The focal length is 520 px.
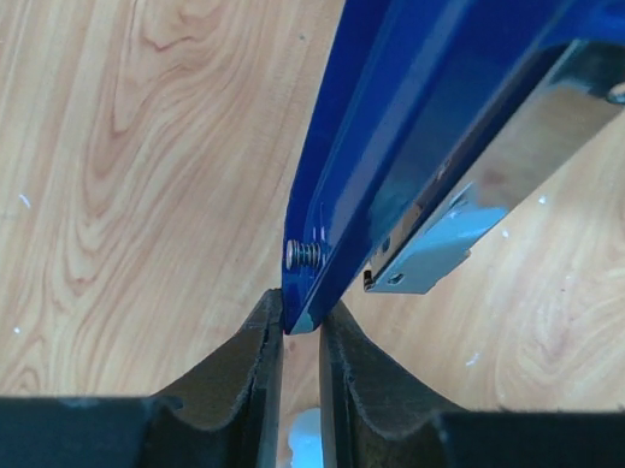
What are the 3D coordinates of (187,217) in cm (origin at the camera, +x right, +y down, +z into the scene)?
(-5.4, -0.7, 22.4)

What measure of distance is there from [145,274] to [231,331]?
0.153 feet

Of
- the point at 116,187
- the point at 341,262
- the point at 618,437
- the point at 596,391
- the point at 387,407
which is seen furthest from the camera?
the point at 116,187

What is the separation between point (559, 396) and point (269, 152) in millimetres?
152

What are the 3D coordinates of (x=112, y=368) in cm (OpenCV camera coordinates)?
(-9.4, 6.4, 24.2)

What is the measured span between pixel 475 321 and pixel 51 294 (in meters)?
0.192

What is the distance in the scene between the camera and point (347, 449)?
69mm

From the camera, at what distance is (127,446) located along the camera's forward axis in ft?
0.105

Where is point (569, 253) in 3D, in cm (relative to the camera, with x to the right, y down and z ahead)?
(9.7, 0.7, 19.7)

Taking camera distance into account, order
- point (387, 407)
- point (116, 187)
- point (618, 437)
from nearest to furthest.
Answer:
point (618, 437), point (387, 407), point (116, 187)

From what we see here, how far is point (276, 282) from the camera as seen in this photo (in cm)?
22.0

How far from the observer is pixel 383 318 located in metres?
0.214

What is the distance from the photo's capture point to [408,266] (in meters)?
0.111

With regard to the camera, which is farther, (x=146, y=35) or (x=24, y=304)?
(x=24, y=304)

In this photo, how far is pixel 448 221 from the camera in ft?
0.301

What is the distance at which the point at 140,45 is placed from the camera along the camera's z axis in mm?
218

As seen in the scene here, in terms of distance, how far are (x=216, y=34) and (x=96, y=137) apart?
70 mm

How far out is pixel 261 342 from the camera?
103mm

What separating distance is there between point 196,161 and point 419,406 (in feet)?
0.554

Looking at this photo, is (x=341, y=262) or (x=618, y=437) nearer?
(x=618, y=437)

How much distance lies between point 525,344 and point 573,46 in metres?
0.173

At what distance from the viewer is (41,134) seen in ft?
0.762
